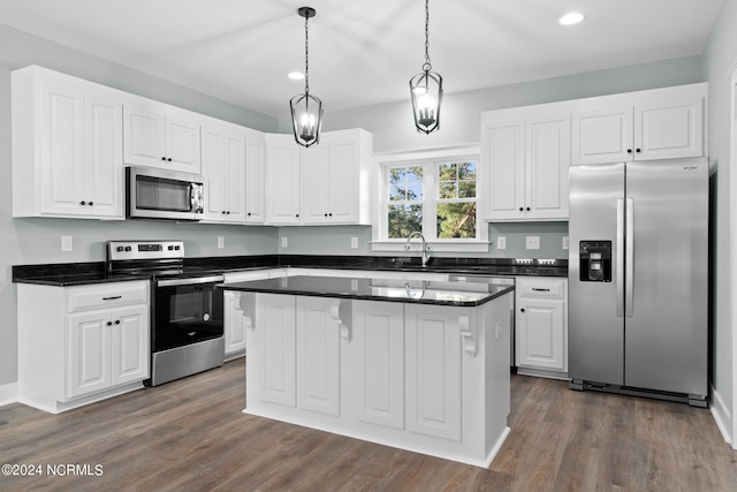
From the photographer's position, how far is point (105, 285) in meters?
3.48

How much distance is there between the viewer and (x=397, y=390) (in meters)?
2.70

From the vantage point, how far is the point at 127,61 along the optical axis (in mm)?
4125

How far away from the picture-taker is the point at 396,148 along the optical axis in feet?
17.5

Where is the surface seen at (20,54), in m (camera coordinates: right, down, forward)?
(-2.55, -1.40, 3.50)

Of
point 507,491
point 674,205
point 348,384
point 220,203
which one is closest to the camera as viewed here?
point 507,491

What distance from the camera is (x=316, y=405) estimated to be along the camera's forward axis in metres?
2.97

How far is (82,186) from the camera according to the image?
361cm

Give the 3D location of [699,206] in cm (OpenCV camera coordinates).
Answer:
(234, -28, 338)

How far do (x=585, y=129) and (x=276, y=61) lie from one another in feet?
8.98

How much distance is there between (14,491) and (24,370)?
153 centimetres

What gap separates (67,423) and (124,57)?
2.90 meters

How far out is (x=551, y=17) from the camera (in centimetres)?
331

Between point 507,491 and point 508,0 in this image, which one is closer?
point 507,491

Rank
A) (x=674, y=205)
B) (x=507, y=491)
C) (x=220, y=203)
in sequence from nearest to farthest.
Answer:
(x=507, y=491)
(x=674, y=205)
(x=220, y=203)

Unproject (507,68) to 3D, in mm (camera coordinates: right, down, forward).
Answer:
(1258, -1608, 4324)

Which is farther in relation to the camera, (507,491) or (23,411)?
(23,411)

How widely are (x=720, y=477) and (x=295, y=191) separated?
4.46m

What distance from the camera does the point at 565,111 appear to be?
418cm

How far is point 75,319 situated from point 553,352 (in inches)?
145

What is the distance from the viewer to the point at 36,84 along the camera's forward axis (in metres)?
3.33

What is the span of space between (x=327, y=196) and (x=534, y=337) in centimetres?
266

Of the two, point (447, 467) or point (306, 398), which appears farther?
point (306, 398)
